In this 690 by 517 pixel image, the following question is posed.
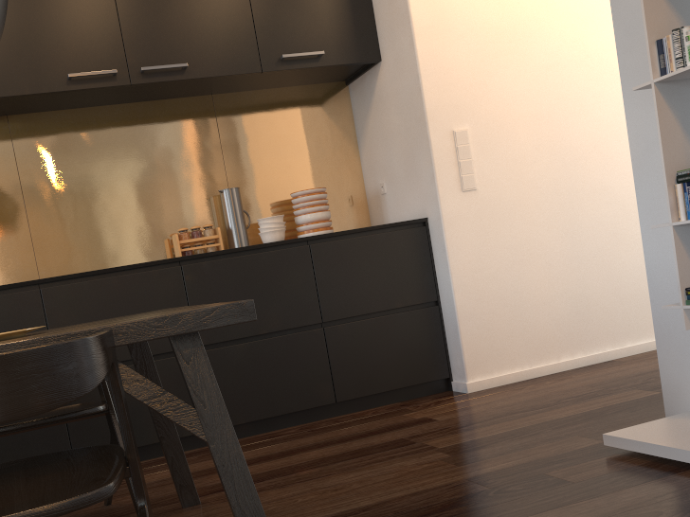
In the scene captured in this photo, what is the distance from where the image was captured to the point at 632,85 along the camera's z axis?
285 centimetres

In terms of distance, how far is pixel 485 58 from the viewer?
4.29 m

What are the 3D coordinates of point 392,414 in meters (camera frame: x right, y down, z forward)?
(0.22, 0.73, 3.88)

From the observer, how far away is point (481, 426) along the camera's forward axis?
10.9 ft

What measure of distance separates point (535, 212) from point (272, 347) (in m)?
1.50

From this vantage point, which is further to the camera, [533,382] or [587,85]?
[587,85]

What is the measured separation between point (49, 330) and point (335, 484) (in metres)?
1.08

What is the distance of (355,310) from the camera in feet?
13.5

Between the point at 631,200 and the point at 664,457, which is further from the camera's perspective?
the point at 631,200

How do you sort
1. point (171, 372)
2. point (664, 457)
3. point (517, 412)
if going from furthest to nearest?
point (171, 372)
point (517, 412)
point (664, 457)

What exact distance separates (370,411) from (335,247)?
816 mm

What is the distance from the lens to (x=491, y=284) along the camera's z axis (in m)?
4.22

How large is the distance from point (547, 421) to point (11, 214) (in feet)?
9.17

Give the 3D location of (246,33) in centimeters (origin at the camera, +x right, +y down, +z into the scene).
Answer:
(-49, -110, 424)

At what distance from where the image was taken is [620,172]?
4533 mm

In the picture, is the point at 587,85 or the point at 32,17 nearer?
the point at 32,17

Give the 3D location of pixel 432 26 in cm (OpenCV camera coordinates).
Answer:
(41, -110, 419)

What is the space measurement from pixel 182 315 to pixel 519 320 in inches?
111

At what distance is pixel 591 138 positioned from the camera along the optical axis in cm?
448

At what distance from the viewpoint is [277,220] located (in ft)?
14.7

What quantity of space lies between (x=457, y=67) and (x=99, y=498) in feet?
10.6

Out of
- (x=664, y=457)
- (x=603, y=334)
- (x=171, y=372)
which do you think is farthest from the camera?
(x=603, y=334)

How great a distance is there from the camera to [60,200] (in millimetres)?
4308
